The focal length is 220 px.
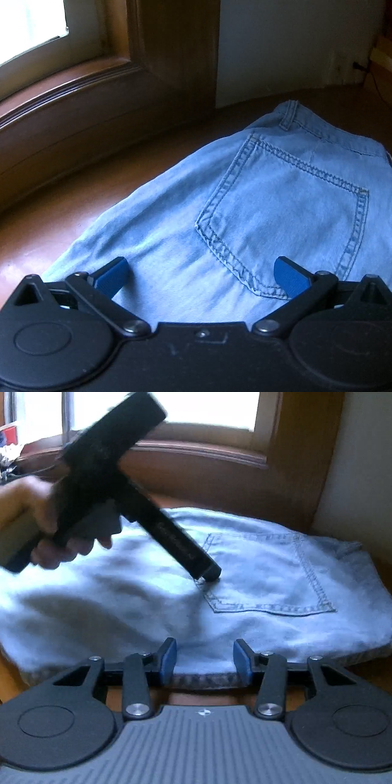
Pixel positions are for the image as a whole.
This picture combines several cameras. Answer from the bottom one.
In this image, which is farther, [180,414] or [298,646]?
[180,414]

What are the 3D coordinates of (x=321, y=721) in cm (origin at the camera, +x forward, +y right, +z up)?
(4.6, 3.3, -3.6)

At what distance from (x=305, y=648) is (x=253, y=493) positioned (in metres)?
0.295

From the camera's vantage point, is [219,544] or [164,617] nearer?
[164,617]

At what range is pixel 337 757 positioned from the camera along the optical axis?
32mm

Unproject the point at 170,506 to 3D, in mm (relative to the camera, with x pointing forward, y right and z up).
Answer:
(381, -48, 144)

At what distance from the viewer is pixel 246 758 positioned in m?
0.038

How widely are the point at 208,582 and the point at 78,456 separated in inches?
6.44

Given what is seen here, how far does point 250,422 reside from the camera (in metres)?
0.360

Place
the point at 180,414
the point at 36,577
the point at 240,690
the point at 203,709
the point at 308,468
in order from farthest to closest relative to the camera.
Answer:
1. the point at 180,414
2. the point at 308,468
3. the point at 36,577
4. the point at 240,690
5. the point at 203,709

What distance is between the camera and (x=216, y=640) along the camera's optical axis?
0.505ft

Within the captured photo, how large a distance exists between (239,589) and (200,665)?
0.097 metres

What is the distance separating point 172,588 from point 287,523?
0.267 metres

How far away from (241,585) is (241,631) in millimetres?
63

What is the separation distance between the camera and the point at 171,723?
52mm

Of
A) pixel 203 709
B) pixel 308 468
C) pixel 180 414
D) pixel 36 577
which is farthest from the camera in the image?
pixel 180 414

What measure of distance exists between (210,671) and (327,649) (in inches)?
3.50

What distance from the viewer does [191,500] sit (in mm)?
408

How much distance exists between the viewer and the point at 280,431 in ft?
0.898

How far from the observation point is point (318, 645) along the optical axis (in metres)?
0.144

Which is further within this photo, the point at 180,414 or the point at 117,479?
the point at 180,414

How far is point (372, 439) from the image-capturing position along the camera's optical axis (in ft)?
0.695

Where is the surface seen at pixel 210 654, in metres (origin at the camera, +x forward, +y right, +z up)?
(0.147, 0.009, -0.044)
